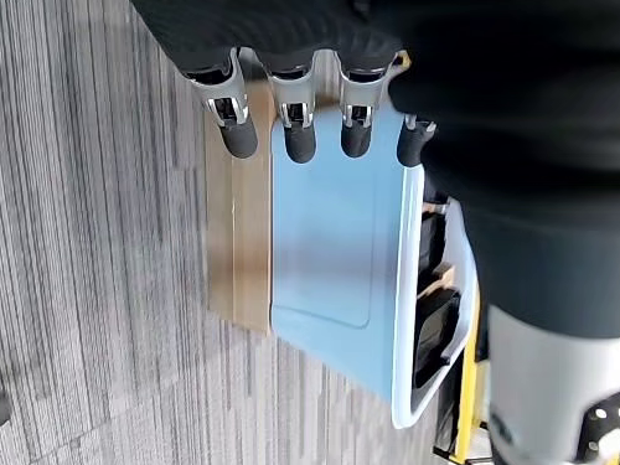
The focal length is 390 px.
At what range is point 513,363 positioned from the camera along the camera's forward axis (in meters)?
0.068

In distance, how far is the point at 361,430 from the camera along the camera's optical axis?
4.207 feet

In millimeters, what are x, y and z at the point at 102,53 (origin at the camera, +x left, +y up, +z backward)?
(281, 242, -537)

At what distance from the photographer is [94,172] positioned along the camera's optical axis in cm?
55.1

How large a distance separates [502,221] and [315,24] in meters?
0.053

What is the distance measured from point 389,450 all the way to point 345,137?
5.229ft

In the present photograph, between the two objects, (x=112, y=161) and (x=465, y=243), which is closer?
(x=112, y=161)

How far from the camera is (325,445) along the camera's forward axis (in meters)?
1.120

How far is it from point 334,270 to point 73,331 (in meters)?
0.378

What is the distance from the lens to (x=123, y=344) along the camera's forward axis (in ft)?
2.027

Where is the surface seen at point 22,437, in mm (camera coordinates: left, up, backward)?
(383, -274, -529)

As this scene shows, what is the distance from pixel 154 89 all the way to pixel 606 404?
65.2 centimetres

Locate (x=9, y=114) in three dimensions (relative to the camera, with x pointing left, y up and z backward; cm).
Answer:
(35.6, 14.0, -47.1)

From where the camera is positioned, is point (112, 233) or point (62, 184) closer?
point (62, 184)

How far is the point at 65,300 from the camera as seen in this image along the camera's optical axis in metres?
0.545

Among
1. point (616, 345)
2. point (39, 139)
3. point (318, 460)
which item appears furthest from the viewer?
point (318, 460)

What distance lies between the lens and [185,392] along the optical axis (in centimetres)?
72.2

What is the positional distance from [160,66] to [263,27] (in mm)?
600

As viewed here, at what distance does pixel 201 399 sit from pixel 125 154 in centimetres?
47.4

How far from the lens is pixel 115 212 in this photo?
0.580 metres

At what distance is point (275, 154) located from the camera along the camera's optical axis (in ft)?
1.922

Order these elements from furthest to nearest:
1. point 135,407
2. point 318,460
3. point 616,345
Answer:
point 318,460, point 135,407, point 616,345

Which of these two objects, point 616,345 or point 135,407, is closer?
point 616,345
